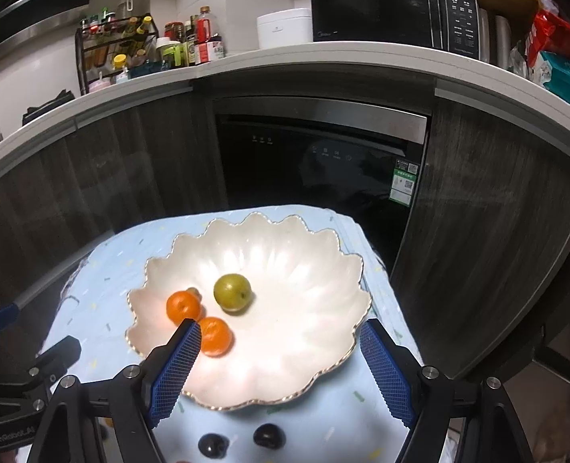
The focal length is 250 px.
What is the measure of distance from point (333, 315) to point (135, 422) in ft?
0.828

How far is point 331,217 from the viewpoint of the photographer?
0.450 m

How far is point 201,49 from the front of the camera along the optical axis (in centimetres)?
61.4

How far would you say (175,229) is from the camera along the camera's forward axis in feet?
1.549

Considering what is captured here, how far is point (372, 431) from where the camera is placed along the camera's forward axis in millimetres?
167

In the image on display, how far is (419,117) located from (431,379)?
39.0 cm

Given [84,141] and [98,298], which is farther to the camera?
[84,141]

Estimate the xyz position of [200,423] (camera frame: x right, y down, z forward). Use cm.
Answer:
(-8.7, 19.5, 18.3)

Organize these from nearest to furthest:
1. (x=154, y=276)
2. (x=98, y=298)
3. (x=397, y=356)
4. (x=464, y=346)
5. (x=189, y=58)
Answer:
1. (x=397, y=356)
2. (x=154, y=276)
3. (x=98, y=298)
4. (x=464, y=346)
5. (x=189, y=58)

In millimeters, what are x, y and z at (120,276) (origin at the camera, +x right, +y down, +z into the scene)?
(-294, 75, 362)

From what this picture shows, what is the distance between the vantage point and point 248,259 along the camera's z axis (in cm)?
36.7

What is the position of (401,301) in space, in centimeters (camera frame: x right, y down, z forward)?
(28.1, 16.3, 52.4)

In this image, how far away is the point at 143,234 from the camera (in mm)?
465

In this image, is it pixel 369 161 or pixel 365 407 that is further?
pixel 369 161

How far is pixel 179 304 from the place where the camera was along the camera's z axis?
0.268 meters

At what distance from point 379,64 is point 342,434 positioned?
48.8 centimetres

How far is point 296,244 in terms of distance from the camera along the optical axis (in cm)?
34.9

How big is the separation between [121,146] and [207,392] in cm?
62.7

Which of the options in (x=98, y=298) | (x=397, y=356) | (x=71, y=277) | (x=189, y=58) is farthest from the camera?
(x=189, y=58)

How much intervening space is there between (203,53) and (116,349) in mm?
843

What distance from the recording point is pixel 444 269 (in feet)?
1.341

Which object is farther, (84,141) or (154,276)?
(84,141)

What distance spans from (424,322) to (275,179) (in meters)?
0.524
